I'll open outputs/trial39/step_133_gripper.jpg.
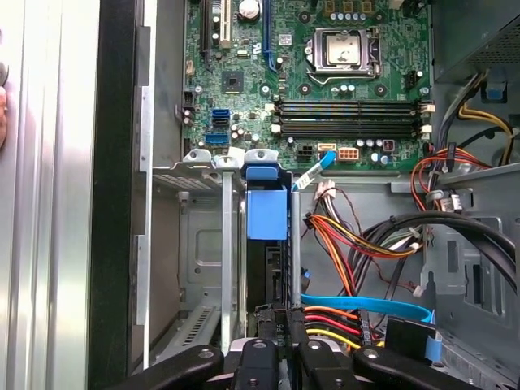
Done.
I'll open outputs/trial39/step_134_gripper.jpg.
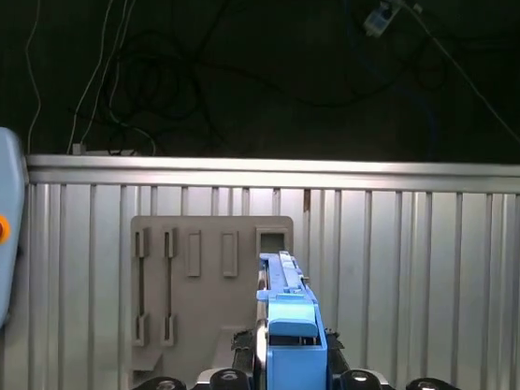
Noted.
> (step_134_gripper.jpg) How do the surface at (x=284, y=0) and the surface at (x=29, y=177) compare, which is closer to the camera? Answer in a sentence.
It's the surface at (x=29, y=177).
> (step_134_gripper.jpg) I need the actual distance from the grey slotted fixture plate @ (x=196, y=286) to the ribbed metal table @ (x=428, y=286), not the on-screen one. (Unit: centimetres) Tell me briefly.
30 centimetres or so.
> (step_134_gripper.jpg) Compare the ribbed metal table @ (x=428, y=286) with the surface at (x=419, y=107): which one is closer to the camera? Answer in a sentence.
The ribbed metal table @ (x=428, y=286) is closer to the camera.
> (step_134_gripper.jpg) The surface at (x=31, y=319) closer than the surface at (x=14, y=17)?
Yes.
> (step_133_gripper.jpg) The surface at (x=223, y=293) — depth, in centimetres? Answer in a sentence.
It's roughly 17 centimetres from the lens.
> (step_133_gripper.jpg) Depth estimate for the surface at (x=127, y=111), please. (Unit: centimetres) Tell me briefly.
Maybe 16 centimetres.
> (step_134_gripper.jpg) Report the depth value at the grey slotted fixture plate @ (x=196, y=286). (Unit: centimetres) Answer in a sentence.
It's roughly 47 centimetres from the lens.
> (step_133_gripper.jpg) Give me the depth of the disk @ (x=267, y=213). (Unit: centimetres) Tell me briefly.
17 centimetres or so.
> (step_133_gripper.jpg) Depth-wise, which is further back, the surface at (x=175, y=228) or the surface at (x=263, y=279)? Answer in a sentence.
The surface at (x=175, y=228) is deeper.
